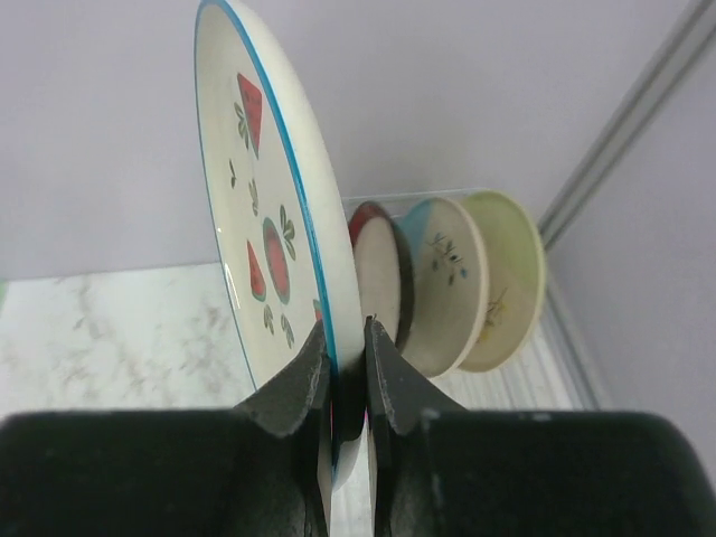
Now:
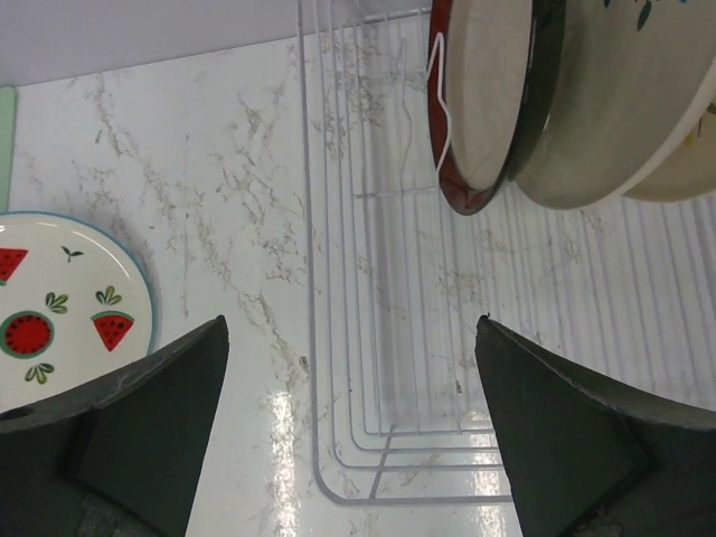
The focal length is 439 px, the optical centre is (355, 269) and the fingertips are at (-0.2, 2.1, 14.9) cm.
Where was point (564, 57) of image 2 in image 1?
[416, 291]
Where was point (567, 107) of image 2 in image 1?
[423, 320]
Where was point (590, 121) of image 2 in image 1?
[435, 329]
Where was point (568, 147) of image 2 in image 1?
[426, 342]
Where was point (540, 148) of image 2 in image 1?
[411, 340]
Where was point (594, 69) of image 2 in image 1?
[433, 301]
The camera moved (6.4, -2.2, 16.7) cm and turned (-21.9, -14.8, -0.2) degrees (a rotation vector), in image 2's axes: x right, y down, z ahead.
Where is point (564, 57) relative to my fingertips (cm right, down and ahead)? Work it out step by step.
Match in image 1: (416, 291)
Lens distortion: small
With the camera's turn undone = (416, 291) rotated by (21.9, 14.8, 0.2) degrees = (548, 112)
Shift in y = 112 - 57 = 55 px
Pixels from centre = 112 - 269 = -157 px
Depth = (focal length * move down - pixels from centre * move ahead) / shift = (439 * (-2.2) - (-157) * 16.7) / 55 = (-965.8 - (-2621.9)) / 55 = 1656.1 / 55 = 30.1 cm
Right of the camera ~ 14.4 cm
Down from the camera ~ -14.7 cm
From the fingertips = (right, down, depth) - fingertips = (14.4, -14.7, 30.1) - (-0.2, 2.1, 14.9) = (14.6, -16.8, 15.2) cm
Between the fingers? no
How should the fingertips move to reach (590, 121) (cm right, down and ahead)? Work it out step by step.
Match in image 1: (435, 329)
Lens distortion: small
With the camera's turn undone = (435, 329) rotated by (21.9, 14.8, 0.2) degrees = (566, 156)
Shift in y = 156 - 121 = 35 px
Pixels from centre = 156 - 269 = -113 px
Depth = (focal length * move down - pixels from centre * move ahead) / shift = (439 * (-2.2) - (-113) * 16.7) / 35 = (-965.8 - (-1887.1)) / 35 = 921.3 / 35 = 26.3 cm
Right of the camera ~ 14.2 cm
Down from the camera ~ -9.0 cm
From the fingertips = (right, down, depth) - fingertips = (14.2, -9.0, 26.3) - (-0.2, 2.1, 14.9) = (14.4, -11.1, 11.4) cm
Between the fingers? no
